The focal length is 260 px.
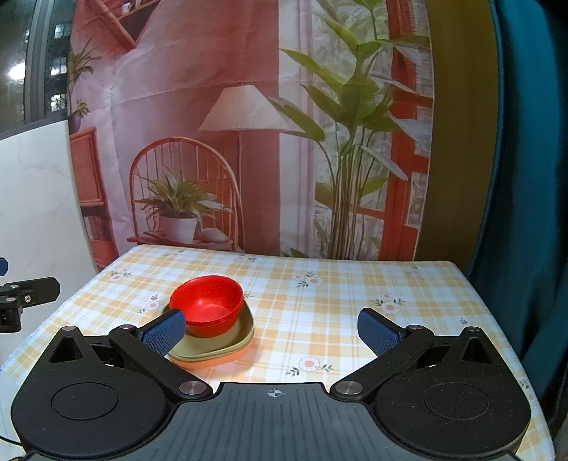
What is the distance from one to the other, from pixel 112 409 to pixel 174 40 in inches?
34.16

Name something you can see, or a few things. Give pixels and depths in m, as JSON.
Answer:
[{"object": "counter", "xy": [354, 293], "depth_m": 0.538}, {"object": "olive plate", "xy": [241, 336], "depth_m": 0.400}, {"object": "orange plate", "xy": [227, 359], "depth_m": 0.363}]

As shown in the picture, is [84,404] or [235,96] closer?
[84,404]

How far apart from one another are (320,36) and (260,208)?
512 mm

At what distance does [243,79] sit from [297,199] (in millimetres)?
360

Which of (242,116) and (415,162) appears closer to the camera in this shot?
(415,162)

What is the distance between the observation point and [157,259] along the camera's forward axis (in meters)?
0.696

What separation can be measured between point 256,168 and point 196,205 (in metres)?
0.228

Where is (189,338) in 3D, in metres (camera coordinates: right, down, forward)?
(-0.136, 0.147, 0.400)

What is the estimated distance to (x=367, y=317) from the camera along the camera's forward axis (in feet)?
0.390

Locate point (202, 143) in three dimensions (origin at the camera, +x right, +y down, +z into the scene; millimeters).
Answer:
(-201, -298, 695)

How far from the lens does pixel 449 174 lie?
1.941ft

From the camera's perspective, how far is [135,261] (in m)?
0.681

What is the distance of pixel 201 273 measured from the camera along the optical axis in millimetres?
627

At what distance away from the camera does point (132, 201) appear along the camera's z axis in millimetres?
843

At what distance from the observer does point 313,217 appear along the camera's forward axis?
726mm

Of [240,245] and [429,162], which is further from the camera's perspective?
[240,245]

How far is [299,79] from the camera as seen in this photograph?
1.854 ft
